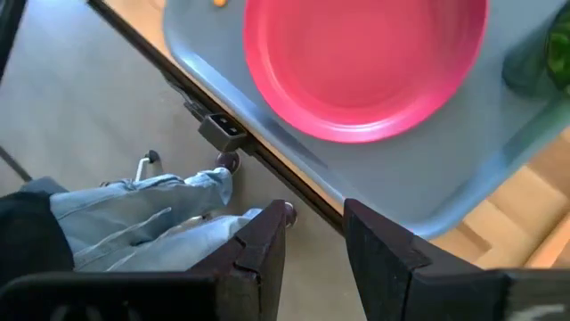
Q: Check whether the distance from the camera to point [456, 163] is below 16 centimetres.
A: no
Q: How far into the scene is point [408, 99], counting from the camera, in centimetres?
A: around 32.2 centimetres
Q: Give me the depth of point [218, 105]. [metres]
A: around 0.396 metres
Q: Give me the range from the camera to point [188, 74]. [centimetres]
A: around 39.6 centimetres
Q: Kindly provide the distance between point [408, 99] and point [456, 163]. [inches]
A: around 3.7 inches
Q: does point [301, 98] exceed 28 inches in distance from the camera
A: no
